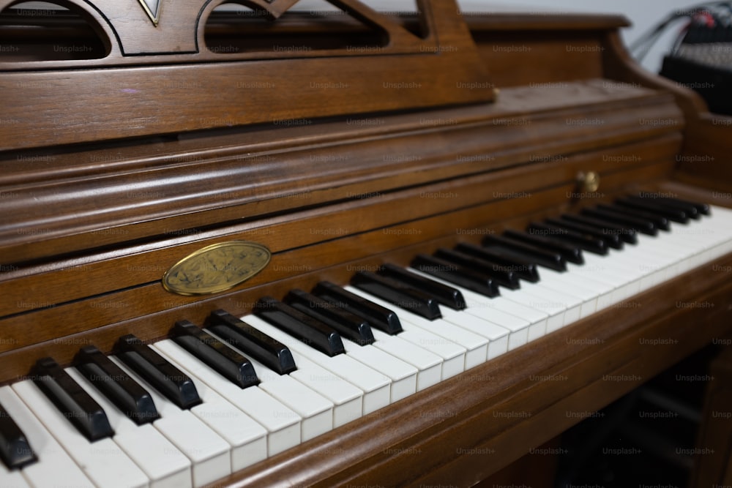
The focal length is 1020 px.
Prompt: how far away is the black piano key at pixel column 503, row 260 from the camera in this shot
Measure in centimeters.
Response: 93.5

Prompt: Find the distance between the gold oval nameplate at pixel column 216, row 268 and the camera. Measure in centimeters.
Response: 77.9

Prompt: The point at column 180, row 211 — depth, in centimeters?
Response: 75.3

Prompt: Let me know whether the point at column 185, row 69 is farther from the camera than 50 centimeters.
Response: Yes

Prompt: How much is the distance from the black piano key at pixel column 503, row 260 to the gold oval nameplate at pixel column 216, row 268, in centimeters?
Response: 28.6

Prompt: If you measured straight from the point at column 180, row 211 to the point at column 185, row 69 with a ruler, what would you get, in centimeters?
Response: 12.1

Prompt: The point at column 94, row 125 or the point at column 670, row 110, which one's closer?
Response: point at column 94, row 125

